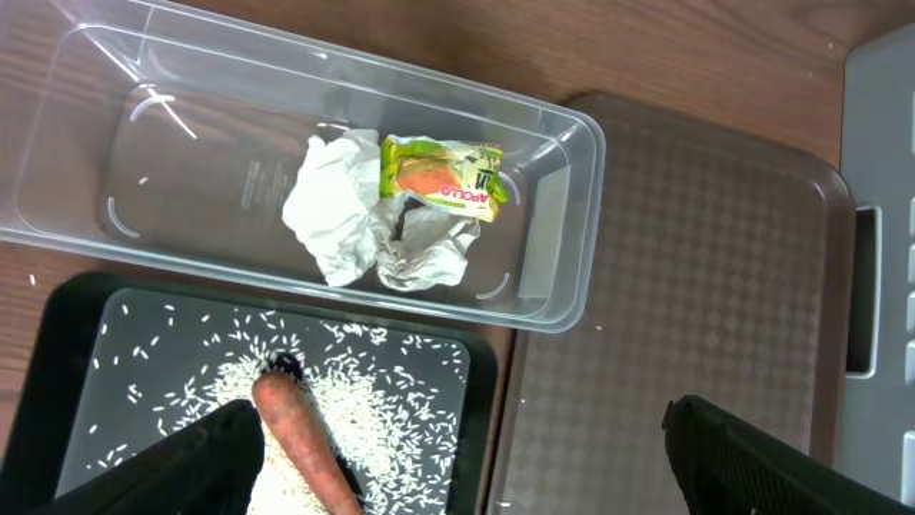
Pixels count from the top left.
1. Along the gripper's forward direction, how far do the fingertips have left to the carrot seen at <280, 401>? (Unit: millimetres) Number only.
151
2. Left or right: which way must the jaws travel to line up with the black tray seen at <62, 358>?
left
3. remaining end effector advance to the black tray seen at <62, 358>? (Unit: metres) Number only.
0.155
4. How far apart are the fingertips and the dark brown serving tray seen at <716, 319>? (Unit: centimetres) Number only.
37.1
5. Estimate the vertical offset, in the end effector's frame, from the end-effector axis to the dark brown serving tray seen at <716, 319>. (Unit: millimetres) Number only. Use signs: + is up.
-148
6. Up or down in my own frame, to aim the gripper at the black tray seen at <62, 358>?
down
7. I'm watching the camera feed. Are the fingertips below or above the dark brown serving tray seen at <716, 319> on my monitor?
below
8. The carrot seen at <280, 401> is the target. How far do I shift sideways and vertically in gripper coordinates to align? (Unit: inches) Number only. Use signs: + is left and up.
(+4.5, -5.4)
